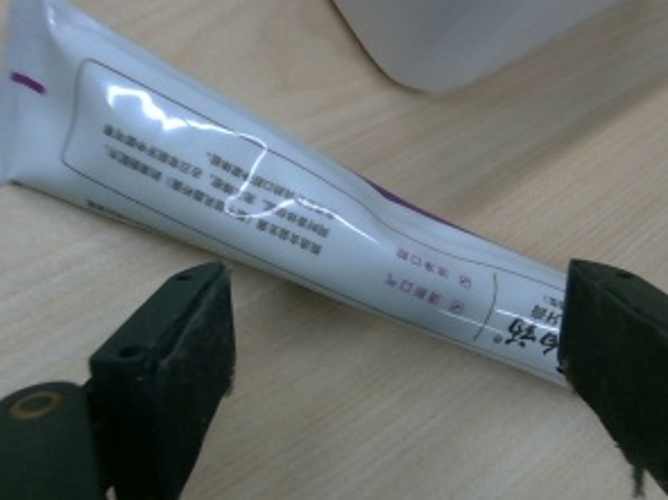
Query: Give me the range from the camera to pixel (211, 238).
Options: 4.7 inches | 3.0 inches | 7.4 inches | 11.7 inches
Result: 4.7 inches
Query: From where the camera stands, is pixel (300, 231) or pixel (372, 50) closer?
Options: pixel (300, 231) | pixel (372, 50)
Result: pixel (300, 231)
Query: Pixel (327, 152): less than 2.3 inches from camera?
Options: No | Yes
Result: No
